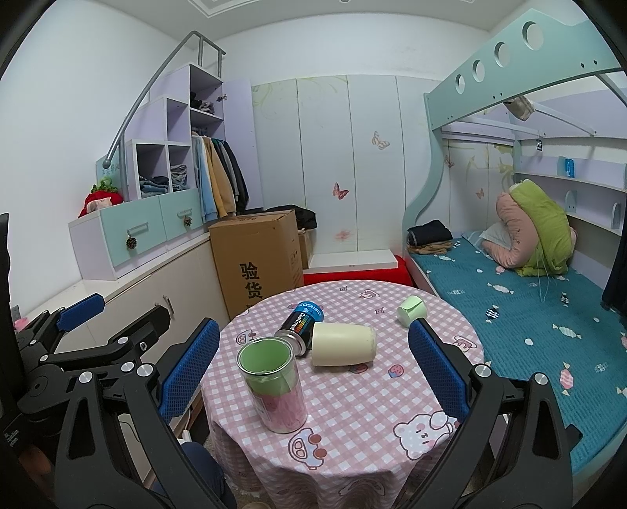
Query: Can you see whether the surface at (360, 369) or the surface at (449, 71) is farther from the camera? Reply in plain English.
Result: Between the surface at (360, 369) and the surface at (449, 71), the object deeper in the scene is the surface at (449, 71).
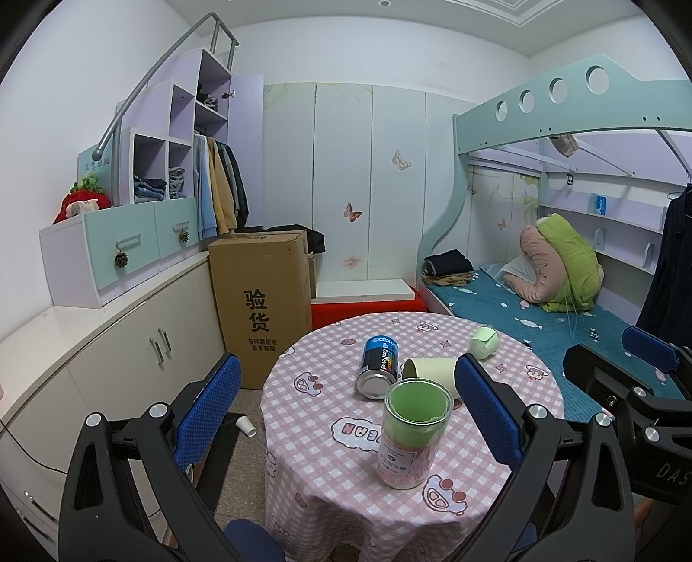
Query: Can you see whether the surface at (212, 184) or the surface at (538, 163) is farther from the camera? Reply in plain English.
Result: Between the surface at (212, 184) and the surface at (538, 163), the object deeper in the scene is the surface at (538, 163).
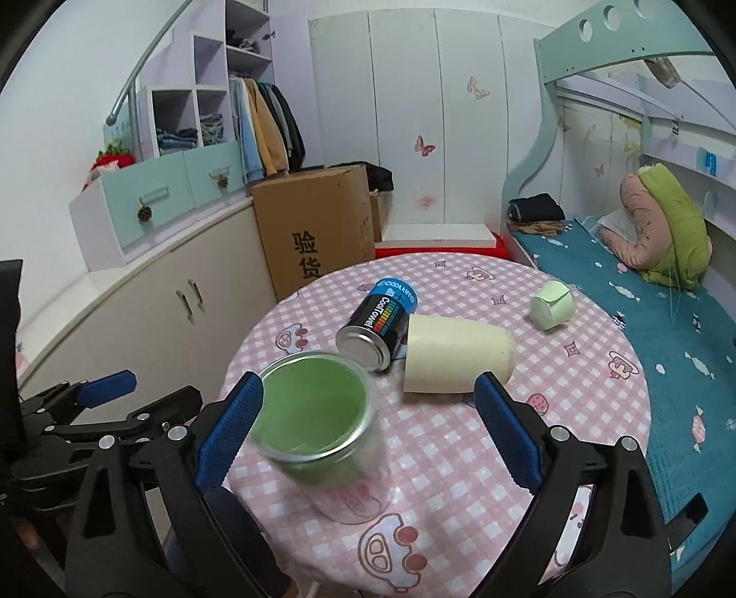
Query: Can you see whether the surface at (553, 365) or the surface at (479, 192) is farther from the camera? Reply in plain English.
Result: Between the surface at (553, 365) and the surface at (479, 192), the object deeper in the scene is the surface at (479, 192).
